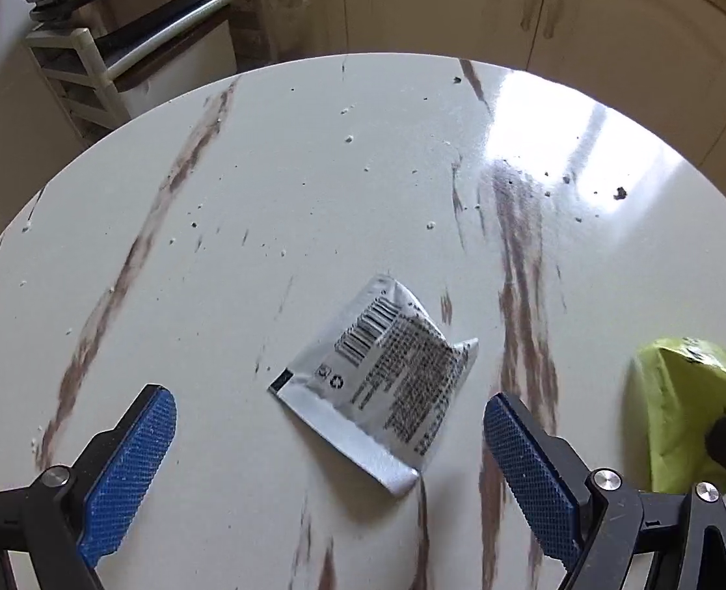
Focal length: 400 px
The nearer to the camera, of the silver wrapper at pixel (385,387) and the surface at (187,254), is the silver wrapper at pixel (385,387).
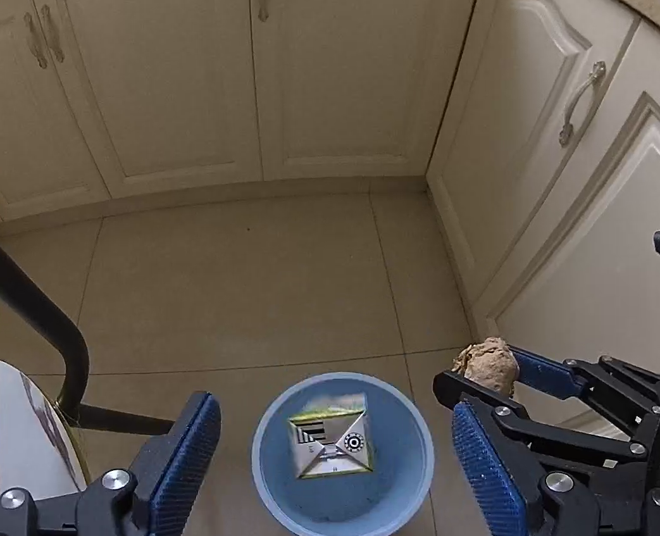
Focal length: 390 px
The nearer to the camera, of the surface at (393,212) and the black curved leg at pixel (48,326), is the black curved leg at pixel (48,326).
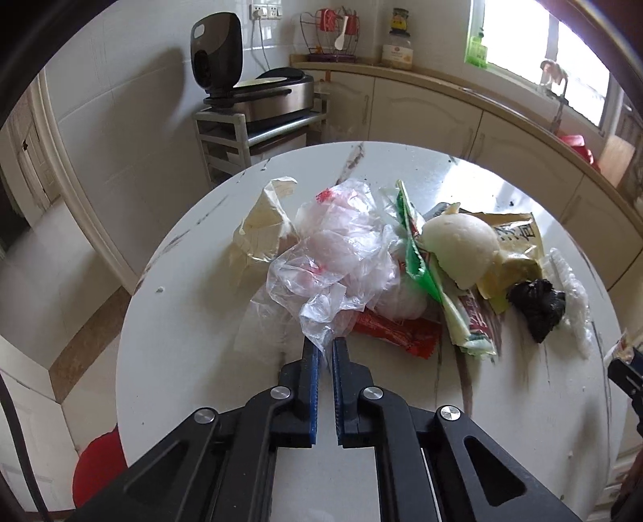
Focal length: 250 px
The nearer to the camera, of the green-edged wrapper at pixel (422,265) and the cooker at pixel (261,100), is the green-edged wrapper.
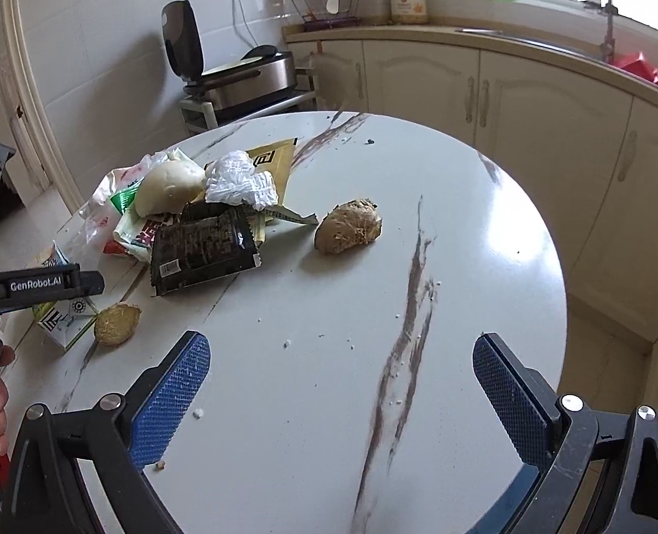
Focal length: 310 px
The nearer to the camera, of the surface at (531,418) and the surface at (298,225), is the surface at (531,418).
